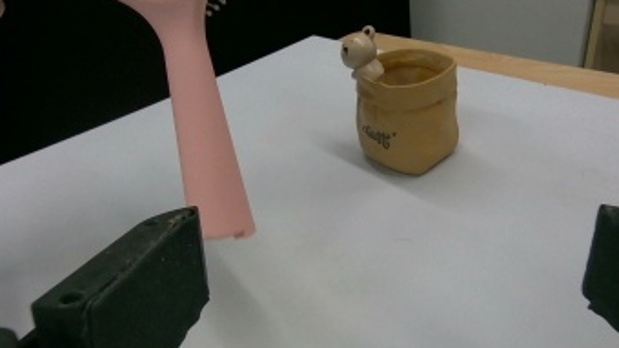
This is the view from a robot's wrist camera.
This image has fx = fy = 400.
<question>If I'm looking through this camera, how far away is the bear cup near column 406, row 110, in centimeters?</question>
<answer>The bear cup near column 406, row 110 sits about 28.0 cm away.</answer>
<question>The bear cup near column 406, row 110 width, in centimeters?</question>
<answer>Around 7.5 cm across.</answer>
